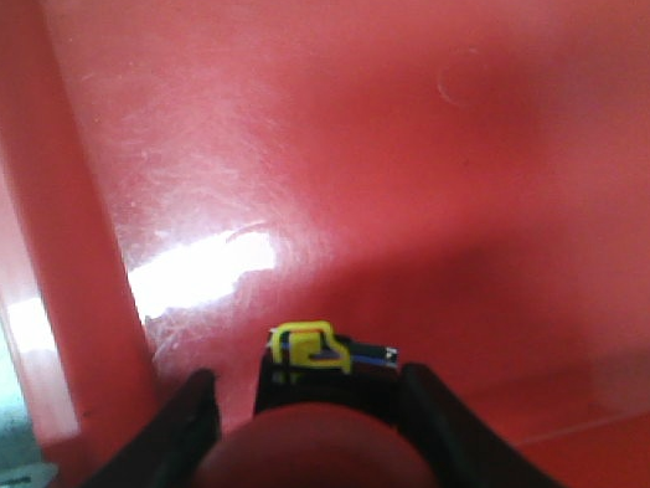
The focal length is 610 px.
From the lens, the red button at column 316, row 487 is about 84 millimeters away.
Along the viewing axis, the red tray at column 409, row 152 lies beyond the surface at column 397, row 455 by 98 millimeters.
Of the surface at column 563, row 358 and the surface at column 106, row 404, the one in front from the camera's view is the surface at column 106, row 404.
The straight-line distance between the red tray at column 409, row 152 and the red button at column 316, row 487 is 122 millimeters.
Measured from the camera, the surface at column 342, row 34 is 186 millimeters away.
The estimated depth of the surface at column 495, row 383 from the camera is 191 millimeters.
